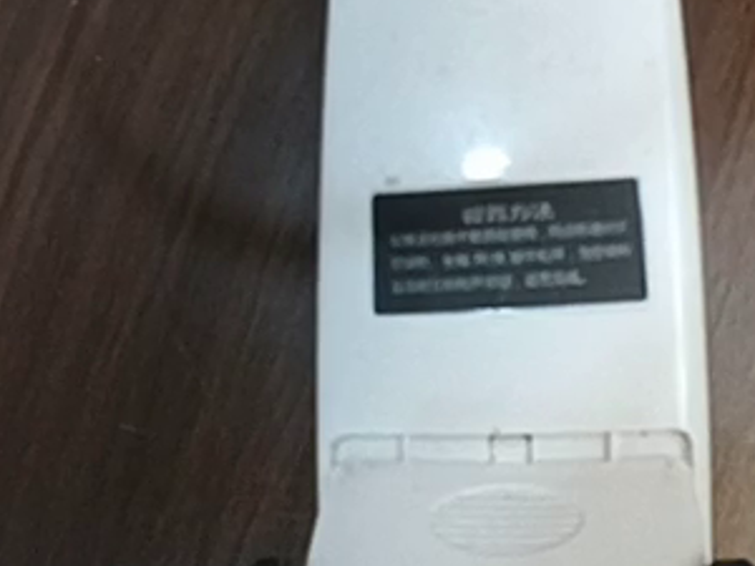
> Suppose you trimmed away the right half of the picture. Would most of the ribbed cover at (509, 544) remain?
no
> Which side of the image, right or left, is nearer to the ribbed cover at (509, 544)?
right
